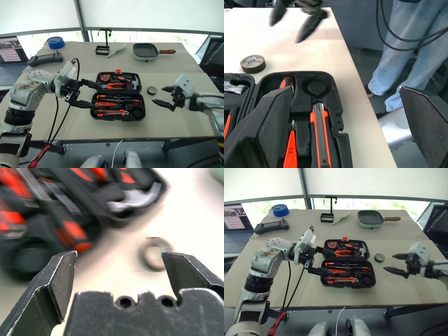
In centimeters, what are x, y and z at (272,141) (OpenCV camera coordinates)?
(-2.8, 2.6, 7.0)

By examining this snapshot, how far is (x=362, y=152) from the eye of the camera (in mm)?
233

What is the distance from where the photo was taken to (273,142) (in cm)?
7.1

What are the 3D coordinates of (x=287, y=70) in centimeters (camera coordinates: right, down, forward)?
(-11.0, -3.0, 36.0)

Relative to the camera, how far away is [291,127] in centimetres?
23.0

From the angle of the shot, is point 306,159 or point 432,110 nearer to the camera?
point 432,110

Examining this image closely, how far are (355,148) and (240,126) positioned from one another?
0.203 metres

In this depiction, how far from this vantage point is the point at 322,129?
0.225 m

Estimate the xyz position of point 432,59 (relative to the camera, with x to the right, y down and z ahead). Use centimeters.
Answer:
(50.1, -12.7, 83.4)

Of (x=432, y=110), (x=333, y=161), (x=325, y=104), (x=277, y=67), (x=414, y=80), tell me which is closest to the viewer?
(x=432, y=110)

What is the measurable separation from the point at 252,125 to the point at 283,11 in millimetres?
302

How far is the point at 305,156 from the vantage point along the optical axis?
20.7 centimetres

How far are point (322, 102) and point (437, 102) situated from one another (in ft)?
0.684

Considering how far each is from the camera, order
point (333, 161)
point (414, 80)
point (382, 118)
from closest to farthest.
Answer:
point (333, 161) < point (382, 118) < point (414, 80)

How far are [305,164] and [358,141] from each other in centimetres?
8.5

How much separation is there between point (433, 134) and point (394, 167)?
0.179 meters

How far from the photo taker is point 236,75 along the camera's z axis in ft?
0.982

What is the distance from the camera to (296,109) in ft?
0.845

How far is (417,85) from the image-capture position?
0.947 meters

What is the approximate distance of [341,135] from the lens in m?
0.220

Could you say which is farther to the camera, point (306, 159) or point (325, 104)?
point (325, 104)

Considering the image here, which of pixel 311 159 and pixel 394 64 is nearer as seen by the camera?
pixel 311 159

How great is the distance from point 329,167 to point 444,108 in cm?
15.4
